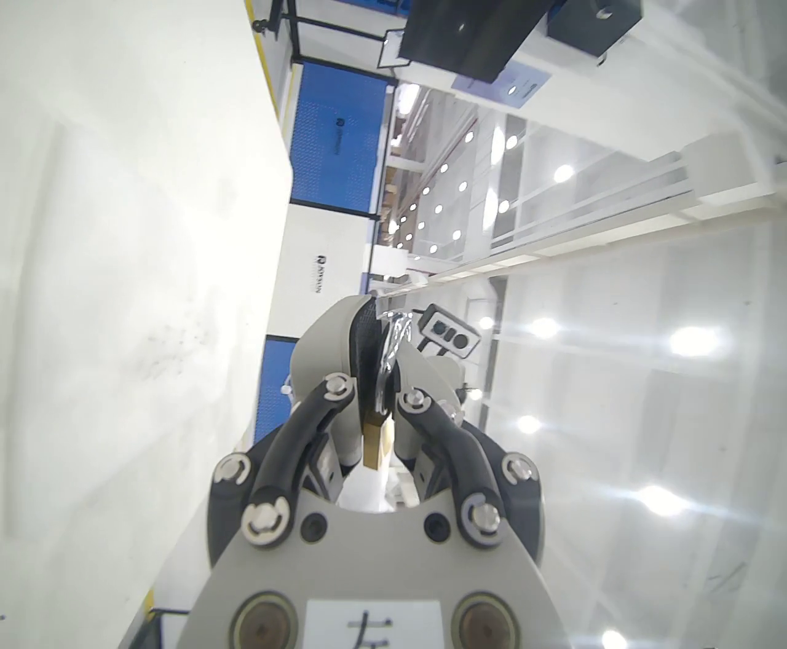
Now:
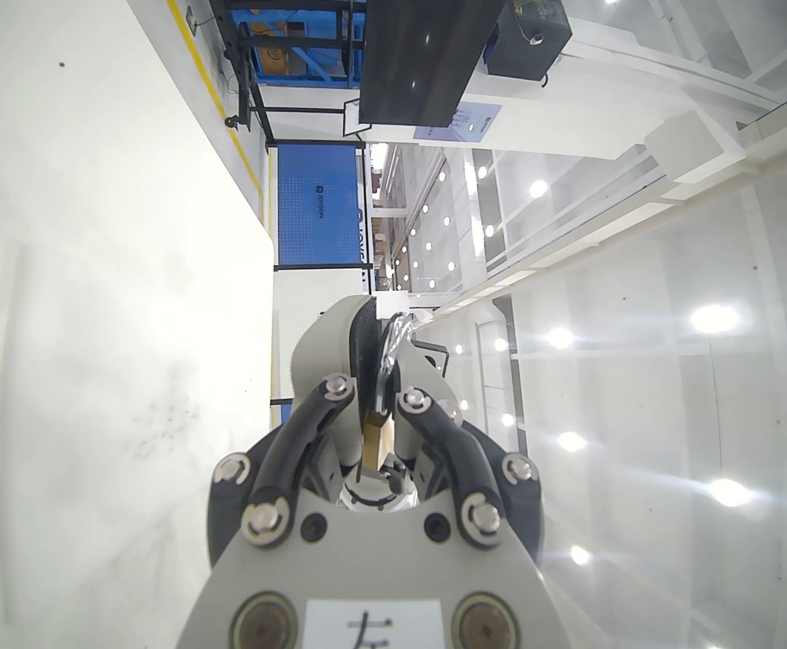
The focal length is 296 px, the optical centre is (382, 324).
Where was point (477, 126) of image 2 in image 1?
[520, 91]
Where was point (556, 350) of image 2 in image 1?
[538, 339]
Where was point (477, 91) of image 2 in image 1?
[530, 53]
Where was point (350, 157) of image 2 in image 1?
[379, 94]
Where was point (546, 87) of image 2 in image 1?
[602, 67]
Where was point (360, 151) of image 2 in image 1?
[392, 89]
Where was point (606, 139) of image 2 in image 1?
[646, 138]
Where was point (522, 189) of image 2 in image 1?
[547, 170]
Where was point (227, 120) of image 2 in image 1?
[255, 24]
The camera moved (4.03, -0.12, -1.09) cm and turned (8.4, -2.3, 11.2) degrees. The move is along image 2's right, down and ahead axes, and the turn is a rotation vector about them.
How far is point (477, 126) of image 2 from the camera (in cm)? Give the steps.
Match in image 1: (520, 91)
Lens distortion: too large to triangulate
Depth by eye ≈ 320.2 cm
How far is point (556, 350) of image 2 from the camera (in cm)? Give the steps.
Match in image 1: (538, 339)
Lens distortion: small
Corrected for the turn = (538, 339) rotated by (-8.4, 2.3, -11.2) degrees = (560, 351)
Parallax in x = 560 - 556 = 4 px, too small to triangulate
Depth by eye ≈ 699.2 cm
